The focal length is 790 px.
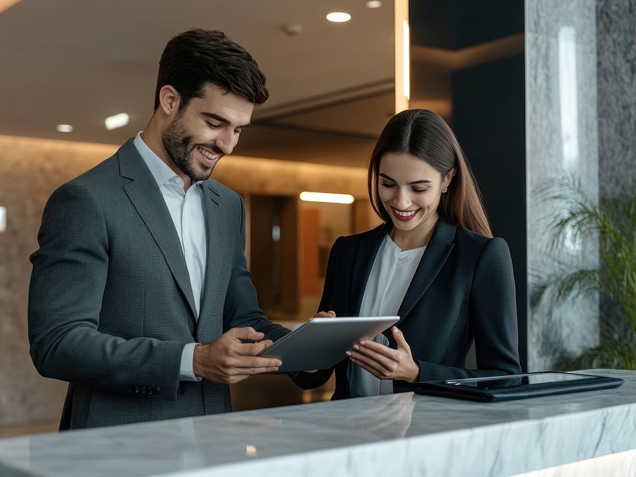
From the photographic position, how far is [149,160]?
2.08m

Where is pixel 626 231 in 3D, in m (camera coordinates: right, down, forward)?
(1.45, -0.03, 3.73)

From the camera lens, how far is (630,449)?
4.86 feet

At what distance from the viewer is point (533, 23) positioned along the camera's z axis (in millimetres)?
3684

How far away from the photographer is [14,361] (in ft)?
30.2

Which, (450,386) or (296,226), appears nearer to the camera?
(450,386)

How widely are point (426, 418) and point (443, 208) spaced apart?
1.25 meters

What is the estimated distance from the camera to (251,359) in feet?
5.67

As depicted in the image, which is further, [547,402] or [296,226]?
[296,226]

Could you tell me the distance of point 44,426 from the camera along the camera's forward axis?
9075mm

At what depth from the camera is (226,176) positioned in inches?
406

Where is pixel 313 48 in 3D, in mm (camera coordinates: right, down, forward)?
(-34, -1358, 5636)

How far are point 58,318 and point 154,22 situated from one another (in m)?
3.65

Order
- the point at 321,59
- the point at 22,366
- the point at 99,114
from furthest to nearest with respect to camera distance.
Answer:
1. the point at 22,366
2. the point at 99,114
3. the point at 321,59

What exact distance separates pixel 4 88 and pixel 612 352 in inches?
208

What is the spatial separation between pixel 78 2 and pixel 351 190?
7231mm

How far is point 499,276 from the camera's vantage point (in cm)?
218

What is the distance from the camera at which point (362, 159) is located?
10.4 m

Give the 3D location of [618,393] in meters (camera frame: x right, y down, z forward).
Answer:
(0.62, 0.32, 1.63)

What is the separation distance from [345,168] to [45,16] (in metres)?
6.94

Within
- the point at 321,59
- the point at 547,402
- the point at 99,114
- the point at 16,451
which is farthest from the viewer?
the point at 99,114

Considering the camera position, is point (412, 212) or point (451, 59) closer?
point (412, 212)

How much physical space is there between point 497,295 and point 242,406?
21.8 ft
